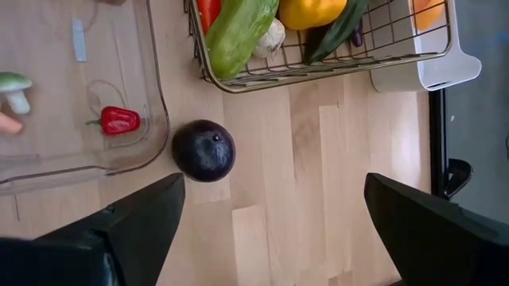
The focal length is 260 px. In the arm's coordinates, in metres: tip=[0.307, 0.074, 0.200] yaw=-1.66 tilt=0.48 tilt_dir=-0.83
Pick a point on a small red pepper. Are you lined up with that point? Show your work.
Small red pepper: pixel (119, 121)
Going straight down, the gripper lands at: (212, 161)
Offset right in the picture: about -0.086 m
Offset up in the picture: about 0.039 m
Picture right, in the arm's axes = (cos(yaw), sin(yaw)) = (cos(-1.66), sin(-1.66)) = (-0.089, -0.996)
Picture up, in the arm's axes = (-sin(yaw), cos(yaw)) = (0.996, -0.089)
Move = offset right * picture right + offset up * picture up = -0.086 * (-0.089, -0.996) + 0.039 * (0.996, -0.089) = (0.046, 0.082) m
Goal = tip + move = (0.307, 0.074) + (0.046, 0.082) = (0.353, 0.156) m
Length of the move = sqrt(0.046^2 + 0.082^2) = 0.094 m
Lined up (within 0.02 m)? 0.094 >= 0.02, so no
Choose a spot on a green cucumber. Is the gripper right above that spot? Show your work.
Green cucumber: pixel (241, 25)
Going straight down, the gripper lands at: (212, 161)
Offset right in the picture: about 0.024 m
Offset up in the picture: about 0.130 m
Picture right, in the arm's axes = (cos(yaw), sin(yaw)) = (cos(-1.66), sin(-1.66)) = (-0.089, -0.996)
Picture up, in the arm's axes = (-sin(yaw), cos(yaw)) = (0.996, -0.089)
Move = offset right * picture right + offset up * picture up = 0.024 * (-0.089, -0.996) + 0.130 * (0.996, -0.089) = (0.127, -0.035) m
Goal = tip + move = (0.307, 0.074) + (0.127, -0.035) = (0.434, 0.039) m
Length of the move = sqrt(0.127^2 + (-0.035)^2) = 0.132 m
Lined up (within 0.02 m)? 0.132 >= 0.02, so no
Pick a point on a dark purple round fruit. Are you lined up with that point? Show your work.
Dark purple round fruit: pixel (202, 143)
Going straight down, the gripper lands at: (212, 161)
Offset right in the picture: about -0.010 m
Offset up in the picture: about 0.018 m
Picture right, in the arm's axes = (cos(yaw), sin(yaw)) = (cos(-1.66), sin(-1.66)) = (-0.089, -0.996)
Picture up, in the arm's axes = (-sin(yaw), cos(yaw)) = (0.996, -0.089)
Move = offset right * picture right + offset up * picture up = -0.010 * (-0.089, -0.996) + 0.018 * (0.996, -0.089) = (0.019, 0.008) m
Goal = tip + move = (0.307, 0.074) + (0.019, 0.008) = (0.326, 0.082) m
Length of the move = sqrt(0.019^2 + 0.008^2) = 0.021 m
Lined up (within 0.02 m)? 0.021 >= 0.02, so no
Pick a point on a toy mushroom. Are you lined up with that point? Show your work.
Toy mushroom: pixel (14, 83)
Going straight down, the gripper lands at: (212, 161)
Offset right in the picture: about -0.164 m
Offset up in the picture: about 0.069 m
Picture right, in the arm's axes = (cos(yaw), sin(yaw)) = (cos(-1.66), sin(-1.66)) = (-0.089, -0.996)
Picture up, in the arm's axes = (-sin(yaw), cos(yaw)) = (0.996, -0.089)
Move = offset right * picture right + offset up * picture up = -0.164 * (-0.089, -0.996) + 0.069 * (0.996, -0.089) = (0.083, 0.157) m
Goal = tip + move = (0.307, 0.074) + (0.083, 0.157) = (0.390, 0.231) m
Length of the move = sqrt(0.083^2 + 0.157^2) = 0.178 m
Lined up (within 0.02 m)? 0.178 >= 0.02, so no
